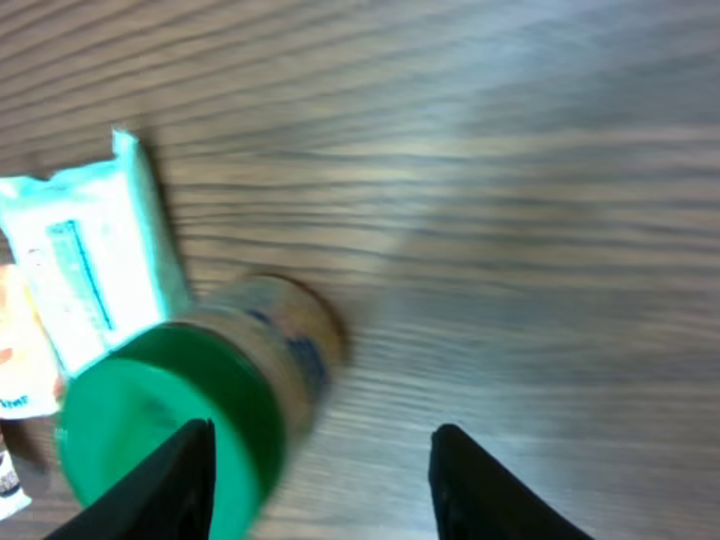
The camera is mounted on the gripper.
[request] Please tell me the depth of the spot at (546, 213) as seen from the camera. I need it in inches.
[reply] 6.5in
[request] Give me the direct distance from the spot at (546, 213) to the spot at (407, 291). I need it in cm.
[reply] 5.5cm
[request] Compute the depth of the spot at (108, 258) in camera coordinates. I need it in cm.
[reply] 18.9cm
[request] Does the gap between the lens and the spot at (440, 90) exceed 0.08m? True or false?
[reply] true
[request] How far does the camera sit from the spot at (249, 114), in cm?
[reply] 18.2cm
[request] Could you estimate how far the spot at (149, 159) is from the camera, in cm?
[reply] 19.9cm
